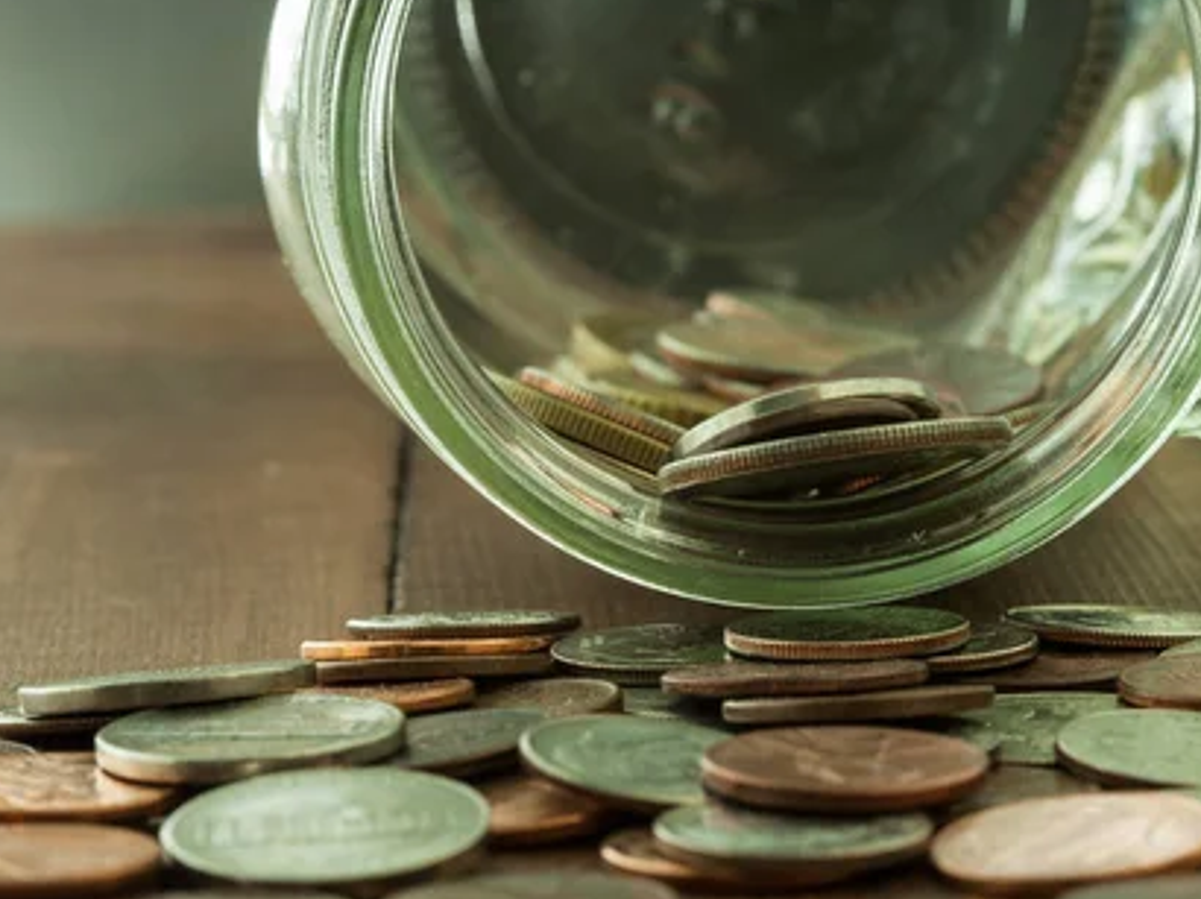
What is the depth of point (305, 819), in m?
0.280
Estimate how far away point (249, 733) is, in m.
0.297
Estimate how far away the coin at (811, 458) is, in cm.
31.6
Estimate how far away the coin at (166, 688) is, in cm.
30.5
